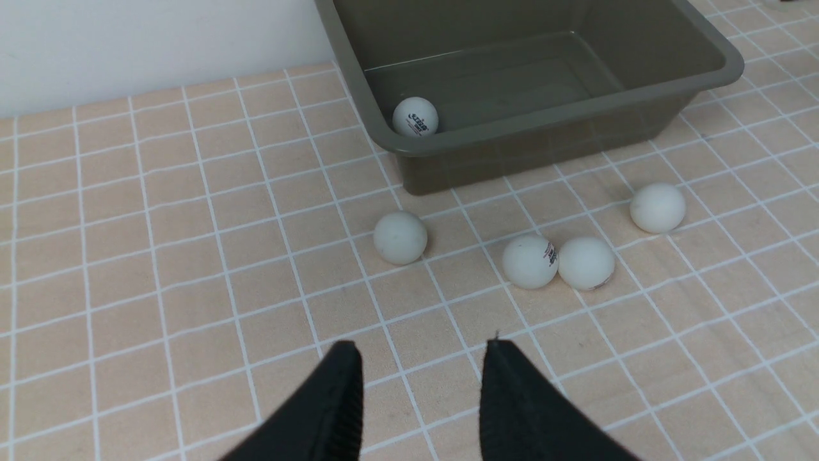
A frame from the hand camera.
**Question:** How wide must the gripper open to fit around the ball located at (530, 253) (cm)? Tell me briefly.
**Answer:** Around 3.9 cm, I'd say.

